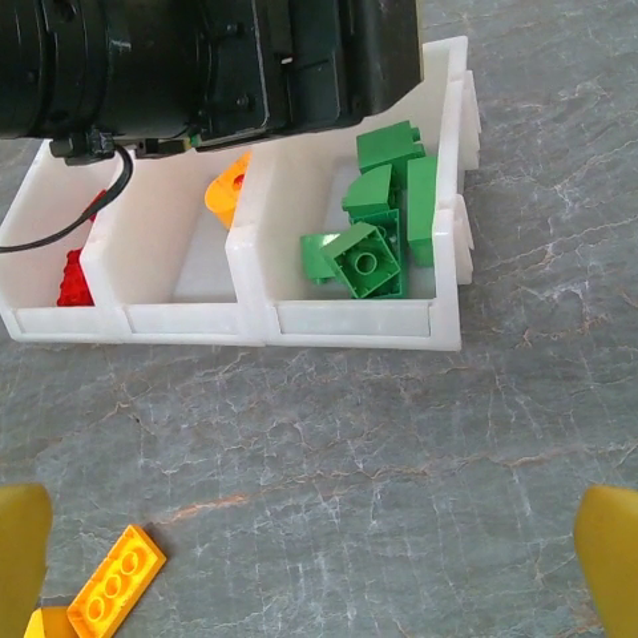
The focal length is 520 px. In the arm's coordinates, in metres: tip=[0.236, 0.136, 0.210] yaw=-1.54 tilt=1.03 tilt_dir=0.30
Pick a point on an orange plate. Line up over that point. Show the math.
Orange plate: at (116, 574)
Spot straight below the gripper: (482, 573)
Gap right in the image ≈ -0.212 m
Gap up in the image ≈ 0.005 m
Image right, in the arm's axes = (cos(yaw), sin(yaw)) = (cos(-1.54), sin(-1.54)) = (0.031, -1.000)
Image up, in the arm's axes = (-sin(yaw), cos(yaw)) = (1.000, 0.031)
Move = gap right · image right + gap up · image up = -0.212 · (0.031, -1.000) + 0.005 · (1.000, 0.031) = (-0.002, 0.212) m
Goal = tip + move = (0.236, 0.136) + (-0.002, 0.212) = (0.234, 0.348) m
Distance to move = √((-0.002)² + 0.212²) = 0.212 m
Lined up before the move (within 0.02 m)? 0.212 ≥ 0.02, so no
